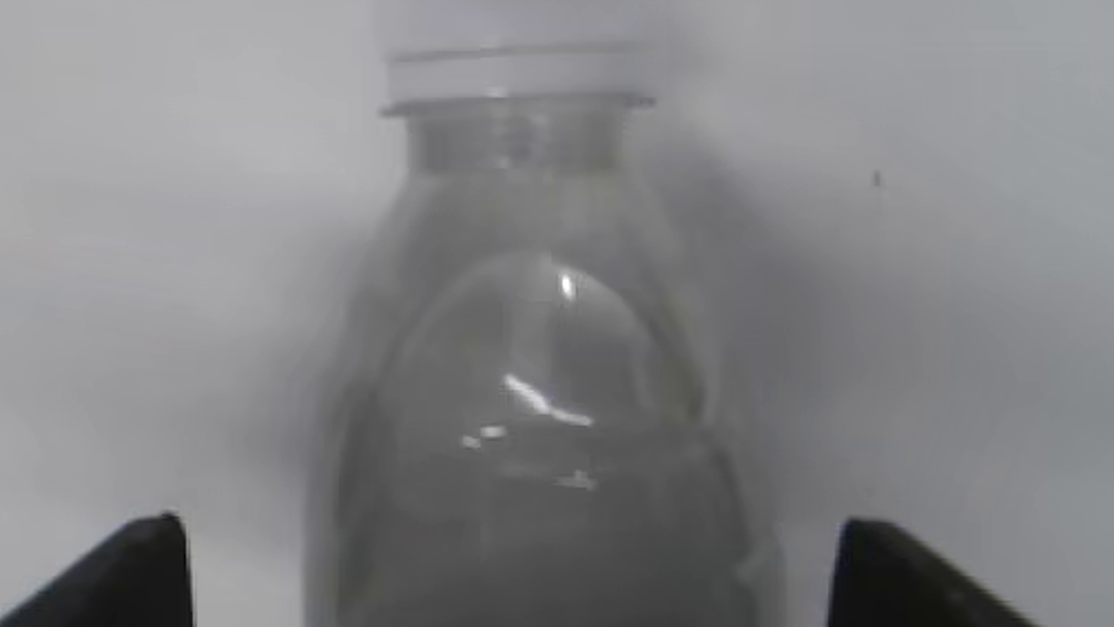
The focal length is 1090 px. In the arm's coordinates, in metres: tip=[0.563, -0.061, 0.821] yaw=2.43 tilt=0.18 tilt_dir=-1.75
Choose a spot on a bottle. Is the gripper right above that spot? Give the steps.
Bottle: at (539, 548)
Going straight down, the gripper lands at: (520, 481)
Gap right in the image ≈ 0.003 m
Gap up in the image ≈ -0.009 m
Image right, in the arm's axes = (cos(yaw), sin(yaw)) = (cos(2.43), sin(2.43)) = (-0.757, 0.653)
Image up, in the arm's axes = (-sin(yaw), cos(yaw)) = (-0.653, -0.757)
Move = gap right × image right + gap up × image up = 0.003 × (-0.757, 0.653) + (-0.009) × (-0.653, -0.757) = (0.004, 0.009) m
New position = tip + move = (0.563, -0.061) + (0.004, 0.009) = (0.567, -0.052) m
Length of the move = √(0.004² + 0.009²) = 0.010 m
Lined up (within 0.02 m)? 0.010 < 0.02, so yes
